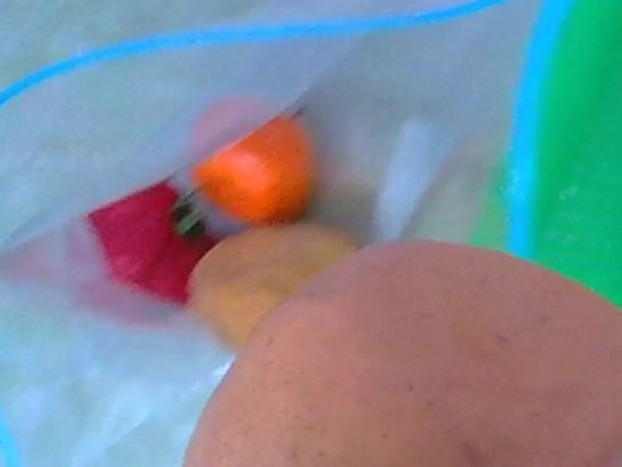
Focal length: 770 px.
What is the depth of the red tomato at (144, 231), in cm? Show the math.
Physical size ≈ 5.2 cm
Endpoints: (119, 200), (187, 284)
Apparent size = √((187 − 119)² + (284 − 200)²) = 108 px
Depth = focal length × physical size / apparent size = 770 × 5.2 / 108 = 37.1 cm
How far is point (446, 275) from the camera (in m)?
0.076
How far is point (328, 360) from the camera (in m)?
0.069
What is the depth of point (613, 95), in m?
0.239
